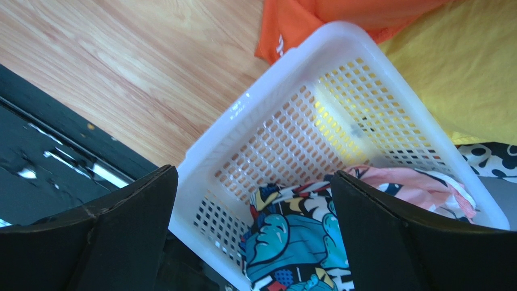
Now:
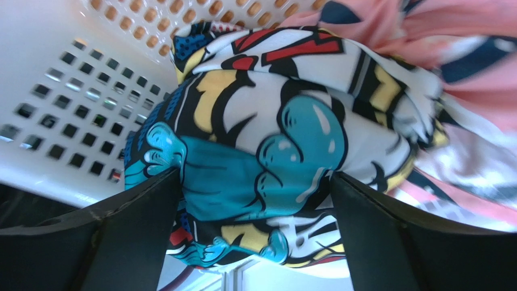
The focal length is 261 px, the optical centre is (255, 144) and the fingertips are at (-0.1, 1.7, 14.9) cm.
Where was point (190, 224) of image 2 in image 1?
[293, 271]
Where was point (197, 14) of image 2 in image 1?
[264, 180]
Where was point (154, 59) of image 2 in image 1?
[238, 201]
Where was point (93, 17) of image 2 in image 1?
[214, 179]
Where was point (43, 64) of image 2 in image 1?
[197, 204]
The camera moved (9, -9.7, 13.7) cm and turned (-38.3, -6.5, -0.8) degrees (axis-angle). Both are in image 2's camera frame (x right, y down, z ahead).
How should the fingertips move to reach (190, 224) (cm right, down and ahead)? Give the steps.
Match in image 1: (293, 271)
Lens distortion: small
Corrected for the turn = (293, 271) rotated by (38.3, 6.5, 0.8) degrees = (320, 88)
Disparity in y = 88 - 224 = -136 px
Pixels from centre = 88 - 144 = -56 px
Depth = (focal length * move down - pixels from centre * move ahead) / disparity = (261 * (-9.7) - (-56) * 13.7) / (-136) = (-2531.7 - (-767.2)) / (-136) = -1764.5 / (-136) = 13.0 cm
Right of the camera = (x - centre x) * depth / focal length = (190 - 255) * 13.0 / 261 = -3.2 cm
Down from the camera = (y - centre y) * depth / focal length = (224 - 144) * 13.0 / 261 = 4.0 cm
From the fingertips = (right, down, depth) - fingertips = (-3.2, 4.0, 13.0) - (-0.1, 1.7, 14.9) = (-3.1, 2.3, -1.9) cm
Between the fingers? maybe
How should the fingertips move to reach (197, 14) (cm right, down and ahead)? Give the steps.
Match in image 1: (264, 180)
Lens distortion: small
Corrected for the turn = (264, 180) rotated by (38.3, 6.5, 0.8) degrees = (300, -10)
Disparity in x = 300 - 197 = 103 px
Pixels from centre = 300 - 255 = 45 px
Depth = (focal length * move right - pixels from centre * move ahead) / disparity = (261 * 9 - 45 * 13.7) / 103 = (2349 - 616.5) / 103 = 1732.5 / 103 = 16.8 cm
Right of the camera = (x - centre x) * depth / focal length = (197 - 255) * 16.8 / 261 = -3.7 cm
Down from the camera = (y - centre y) * depth / focal length = (14 - 144) * 16.8 / 261 = -8.4 cm
From the fingertips = (right, down, depth) - fingertips = (-3.7, -8.4, 16.8) - (-0.1, 1.7, 14.9) = (-3.6, -10.1, 1.9) cm
Between the fingers? no
